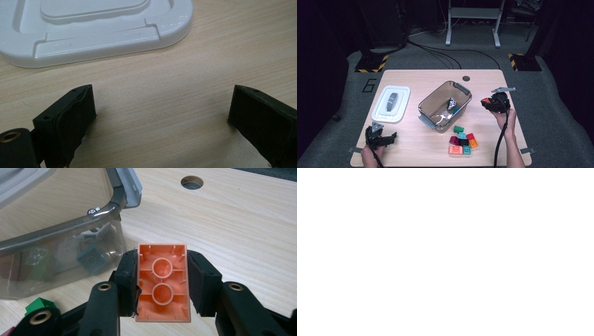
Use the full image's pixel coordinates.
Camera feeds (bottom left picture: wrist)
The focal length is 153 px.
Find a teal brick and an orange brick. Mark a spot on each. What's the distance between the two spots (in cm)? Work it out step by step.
Teal brick: pixel (91, 259), depth ≈ 19.9 cm
Orange brick: pixel (163, 281), depth ≈ 9.4 cm
Offset across the image ≈ 8.3 cm
Depth offset = 19.9 − 9.4 = 10.5 cm
Total distance = √(offset across the image² + depth offset²) = √(8.3² + 10.5²) = 13.4 cm
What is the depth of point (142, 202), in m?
0.319
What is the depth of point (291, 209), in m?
0.281
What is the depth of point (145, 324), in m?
0.201
